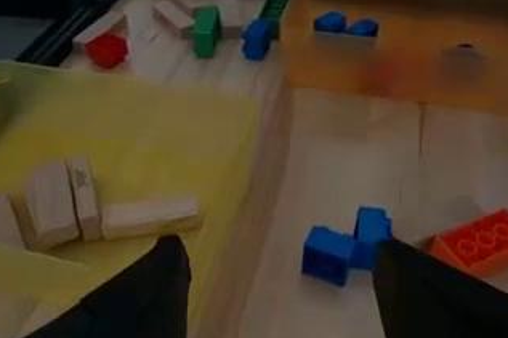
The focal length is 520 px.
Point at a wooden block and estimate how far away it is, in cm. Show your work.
Location: (169, 213)
Opposite edges: (103, 222), (197, 211)
Size in pixels = sqrt((197 - 103)**2 + (222 - 211)**2) = 95 px
Physical size ~ 7.1 cm
Distance from the camera = focal length * physical size / size in pixels = 520 * 7.1 / 95 = 38.9 cm
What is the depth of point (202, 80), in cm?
54.6
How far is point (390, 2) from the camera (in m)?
0.63
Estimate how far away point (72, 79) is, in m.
0.45
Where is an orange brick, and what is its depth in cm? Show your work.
Location: (486, 245)
Opposite edges: (474, 222), (495, 274)
Size in pixels = sqrt((495 - 474)**2 + (274 - 222)**2) = 56 px
Physical size ~ 3.8 cm
Distance from the camera = focal length * physical size / size in pixels = 520 * 3.8 / 56 = 35.3 cm
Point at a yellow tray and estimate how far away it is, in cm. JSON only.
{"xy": [165, 136], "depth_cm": 46.5}
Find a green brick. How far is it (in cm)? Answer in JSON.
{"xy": [209, 13], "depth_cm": 59.0}
